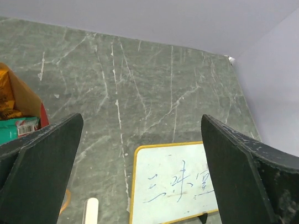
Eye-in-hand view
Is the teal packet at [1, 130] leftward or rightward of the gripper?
left
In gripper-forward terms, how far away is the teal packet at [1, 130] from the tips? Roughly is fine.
roughly 116 mm
